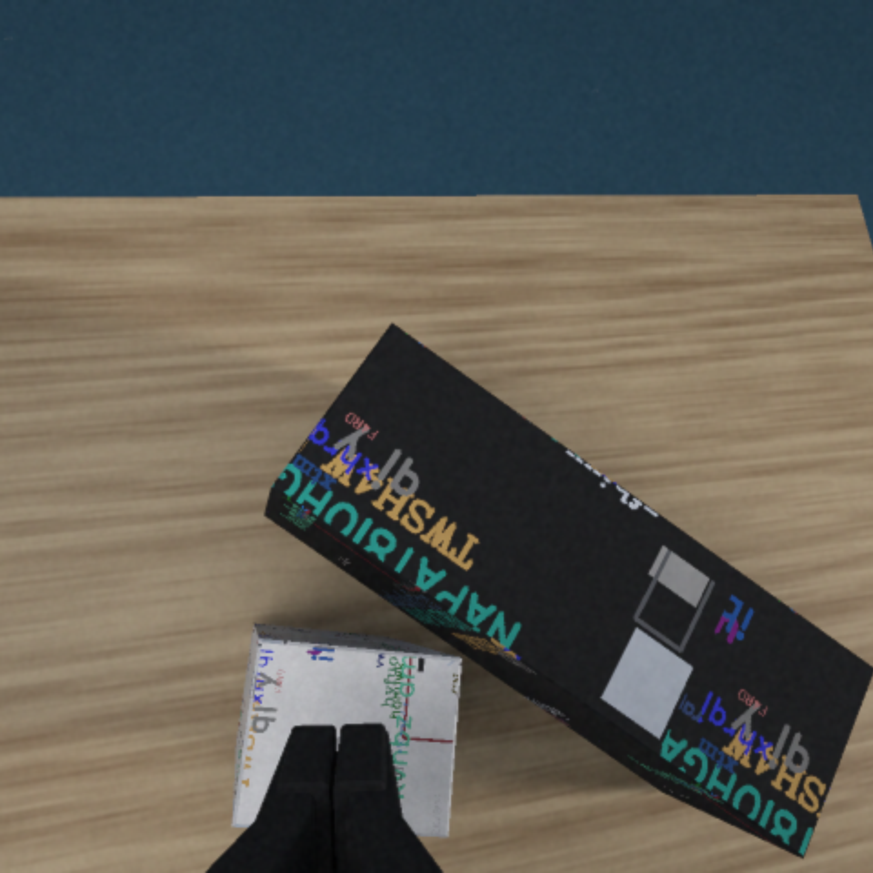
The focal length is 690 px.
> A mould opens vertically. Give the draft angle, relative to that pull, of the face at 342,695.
90°.
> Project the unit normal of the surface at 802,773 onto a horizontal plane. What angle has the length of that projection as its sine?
0°.
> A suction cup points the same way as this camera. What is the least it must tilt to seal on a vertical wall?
70°.
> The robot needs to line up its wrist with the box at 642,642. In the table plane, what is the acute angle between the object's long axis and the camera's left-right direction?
33°.
